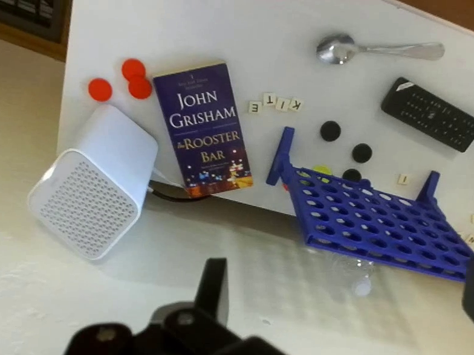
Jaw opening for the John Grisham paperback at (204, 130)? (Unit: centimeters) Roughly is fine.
11 centimeters
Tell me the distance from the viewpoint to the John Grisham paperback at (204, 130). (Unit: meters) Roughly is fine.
0.65 meters
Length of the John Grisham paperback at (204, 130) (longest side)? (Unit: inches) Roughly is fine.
7 inches
